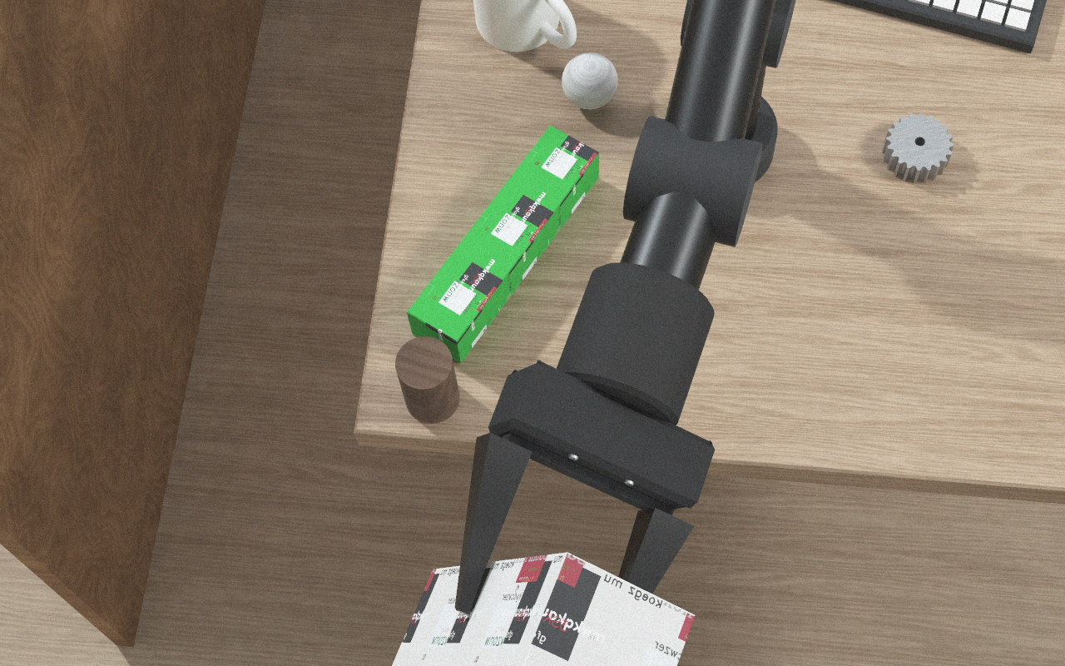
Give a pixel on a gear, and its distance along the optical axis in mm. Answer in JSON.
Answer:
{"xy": [918, 148], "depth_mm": 1197}

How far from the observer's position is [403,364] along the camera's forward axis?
1.09m

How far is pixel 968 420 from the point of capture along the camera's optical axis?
112.8cm

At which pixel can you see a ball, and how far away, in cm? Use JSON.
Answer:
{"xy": [589, 81], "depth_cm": 120.9}

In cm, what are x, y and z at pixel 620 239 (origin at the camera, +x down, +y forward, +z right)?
(-7.0, 119.7, 6.5)

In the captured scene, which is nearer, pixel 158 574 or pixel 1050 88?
pixel 1050 88

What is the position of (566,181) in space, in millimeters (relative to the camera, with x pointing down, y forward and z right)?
(-110, 1175, 25)

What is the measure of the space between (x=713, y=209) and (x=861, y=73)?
419mm

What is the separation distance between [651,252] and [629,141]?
0.37m

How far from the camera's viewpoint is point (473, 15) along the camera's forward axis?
128.5 centimetres

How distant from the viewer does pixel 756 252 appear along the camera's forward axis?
1.19 m

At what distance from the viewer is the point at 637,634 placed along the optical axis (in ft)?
2.43

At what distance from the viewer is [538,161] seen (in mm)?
1183

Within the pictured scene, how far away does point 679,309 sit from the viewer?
854 millimetres

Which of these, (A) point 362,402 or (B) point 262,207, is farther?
(B) point 262,207

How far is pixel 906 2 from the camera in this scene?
125.8 cm

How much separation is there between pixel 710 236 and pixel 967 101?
1.431 feet

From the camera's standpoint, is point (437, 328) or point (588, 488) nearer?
point (437, 328)

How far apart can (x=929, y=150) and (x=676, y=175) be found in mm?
383
